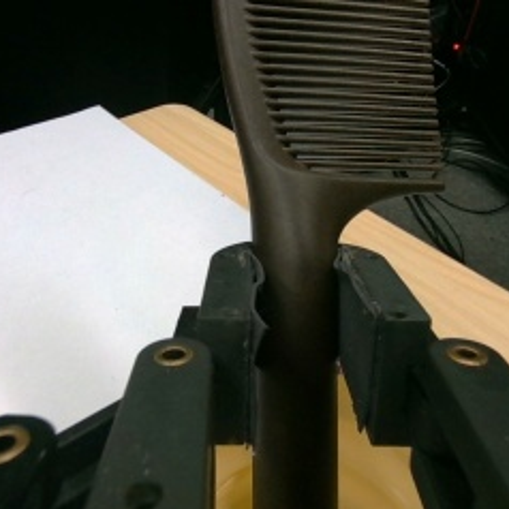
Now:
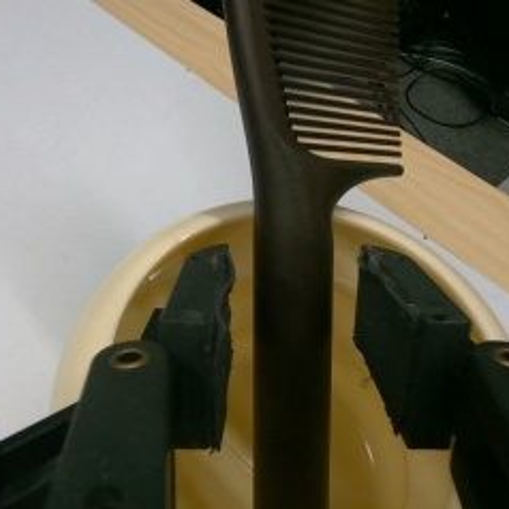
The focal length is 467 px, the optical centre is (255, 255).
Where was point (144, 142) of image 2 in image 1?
[184, 264]
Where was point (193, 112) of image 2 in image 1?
[228, 234]
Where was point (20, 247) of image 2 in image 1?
[73, 368]
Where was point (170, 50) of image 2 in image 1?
[206, 174]
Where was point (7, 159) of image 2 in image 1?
[64, 284]
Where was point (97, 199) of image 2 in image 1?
[142, 321]
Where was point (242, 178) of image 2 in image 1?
hidden
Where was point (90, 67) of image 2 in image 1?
[138, 195]
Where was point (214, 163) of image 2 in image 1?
hidden
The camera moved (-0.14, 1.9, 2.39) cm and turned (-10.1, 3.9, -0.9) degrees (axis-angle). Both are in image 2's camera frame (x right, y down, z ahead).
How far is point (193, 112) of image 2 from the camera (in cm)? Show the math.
Same point in image 1: (228, 234)
Lens distortion: small
Corrected for the turn = (228, 234) rotated by (10.1, -3.9, 0.9) degrees = (196, 149)
Disparity in y = 149 - 112 = 37 px
Pixels from centre = 149 - 255 = -106 px
Depth = (focal length * move down - pixels from centre * move ahead) / disparity = (467 * 1.9 - (-106) * 2.39) / 37 = (887.3 - (-253.34)) / 37 = 1140.64 / 37 = 30.8 cm
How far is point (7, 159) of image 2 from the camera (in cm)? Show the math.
Same point in image 1: (64, 284)
Lens distortion: small
Corrected for the turn = (64, 284) rotated by (10.1, -3.9, 0.9) degrees = (25, 198)
Disparity in y = 198 - 159 = 39 px
Pixels from centre = 198 - 255 = -57 px
Depth = (focal length * move down - pixels from centre * move ahead) / disparity = (467 * 1.9 - (-57) * 2.39) / 39 = (887.3 - (-136.23)) / 39 = 1023.53 / 39 = 26.2 cm
